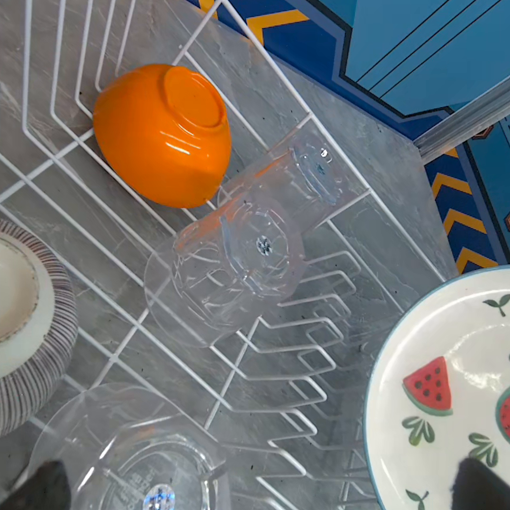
The width across the orange bowl @ [163, 132] works out to 0.101 metres.
In camera coordinates, the orange bowl @ [163, 132] has a depth of 0.284 metres.
